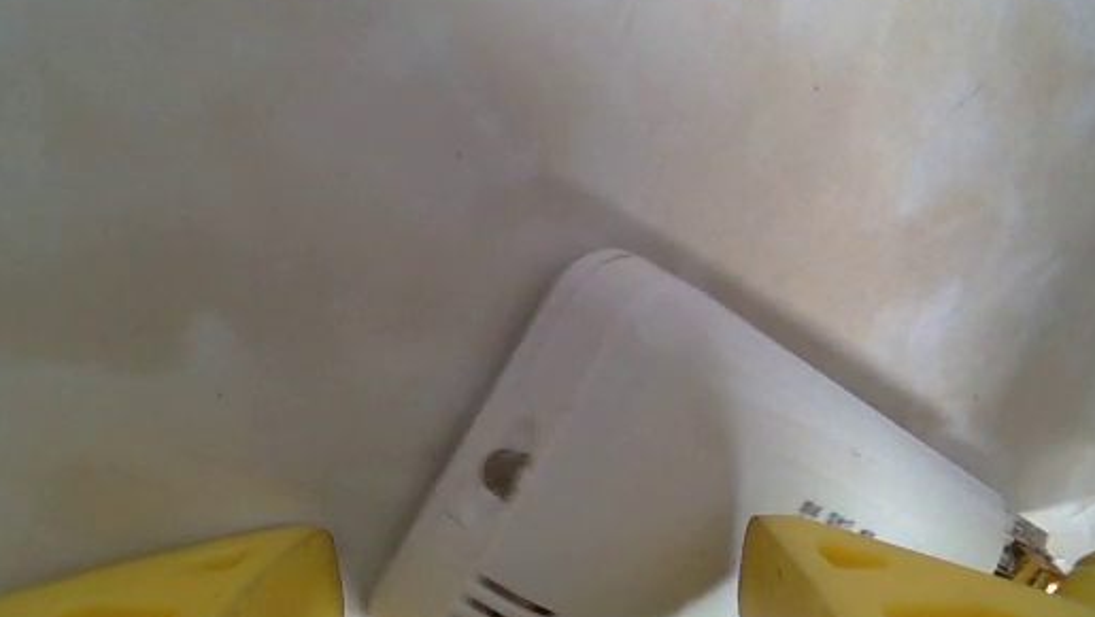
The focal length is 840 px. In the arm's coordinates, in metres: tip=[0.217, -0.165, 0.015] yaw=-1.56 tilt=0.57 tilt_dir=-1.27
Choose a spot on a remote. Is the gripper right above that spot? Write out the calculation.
Remote: at (645, 475)
Spot straight below the gripper: (531, 552)
Error right in the picture ≈ 0.010 m
Error up in the picture ≈ 0.010 m
Picture right, in the arm's axes = (cos(yaw), sin(yaw)) = (cos(-1.56), sin(-1.56)) = (0.011, -1.000)
Picture up, in the arm's axes = (-sin(yaw), cos(yaw)) = (1.000, 0.011)
Move = error right · picture right + error up · picture up = 0.010 · (0.011, -1.000) + 0.010 · (1.000, 0.011) = (0.010, -0.010) m
Goal = tip + move = (0.217, -0.165) + (0.010, -0.010) = (0.227, -0.175) m
Distance to move = √(0.010² + (-0.010)²) = 0.014 m
Lined up (within 0.02 m)? 0.014 < 0.02, so yes
